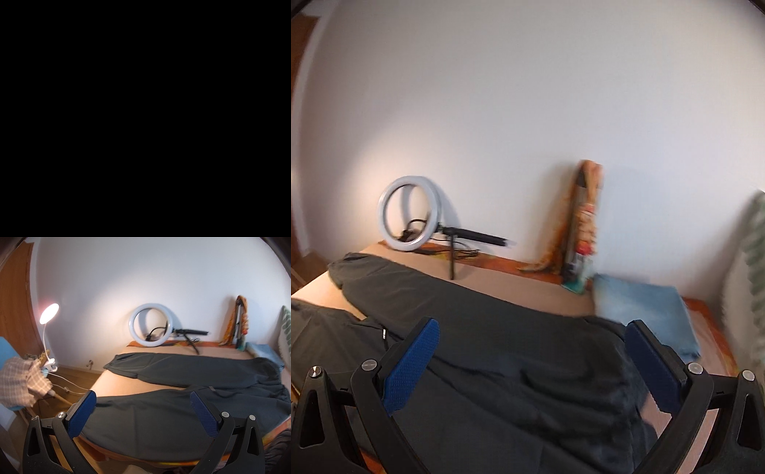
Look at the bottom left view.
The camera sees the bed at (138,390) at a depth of 37.0 centimetres.
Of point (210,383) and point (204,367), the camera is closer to point (210,383).
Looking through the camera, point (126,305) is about 63.8 centimetres away.
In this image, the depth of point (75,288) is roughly 63.3 centimetres.
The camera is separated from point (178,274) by 46.2 centimetres.
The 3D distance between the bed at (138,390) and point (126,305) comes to 51.9 centimetres.
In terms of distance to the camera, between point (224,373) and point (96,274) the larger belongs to point (96,274).
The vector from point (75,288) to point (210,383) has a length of 104.6 centimetres.
